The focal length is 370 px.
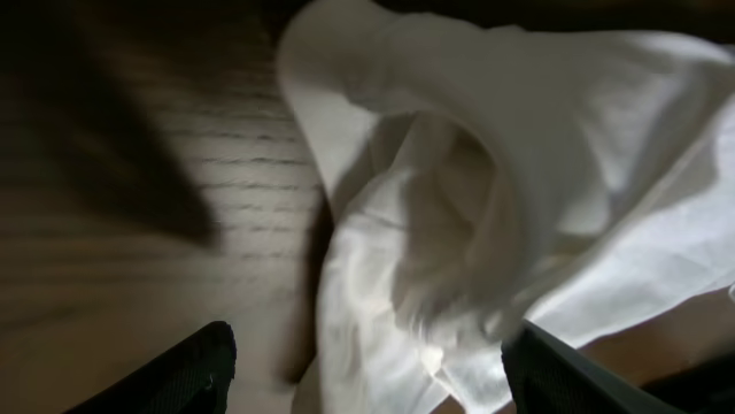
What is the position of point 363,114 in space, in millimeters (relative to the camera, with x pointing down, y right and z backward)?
(-24, -2, -96)

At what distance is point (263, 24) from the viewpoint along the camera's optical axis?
0.080 meters

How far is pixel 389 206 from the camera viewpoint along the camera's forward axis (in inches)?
4.06

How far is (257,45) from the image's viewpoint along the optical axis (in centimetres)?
8.2

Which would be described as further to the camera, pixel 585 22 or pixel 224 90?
pixel 585 22

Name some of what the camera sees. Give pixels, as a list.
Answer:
- white T-shirt (518,150)

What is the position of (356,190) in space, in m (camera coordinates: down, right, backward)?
(-0.005, -0.004, -0.107)

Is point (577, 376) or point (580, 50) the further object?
point (580, 50)

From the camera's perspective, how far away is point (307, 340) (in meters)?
0.145

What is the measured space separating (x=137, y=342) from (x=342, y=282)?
0.226 ft

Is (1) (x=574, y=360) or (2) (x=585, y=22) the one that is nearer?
(1) (x=574, y=360)

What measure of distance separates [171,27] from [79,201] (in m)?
0.047

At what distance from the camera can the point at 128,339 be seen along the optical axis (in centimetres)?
11.5

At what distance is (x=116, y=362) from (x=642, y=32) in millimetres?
190

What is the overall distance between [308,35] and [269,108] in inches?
0.77

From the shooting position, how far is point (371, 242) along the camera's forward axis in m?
0.108

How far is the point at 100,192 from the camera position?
0.289ft

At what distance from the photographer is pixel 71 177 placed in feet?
0.276
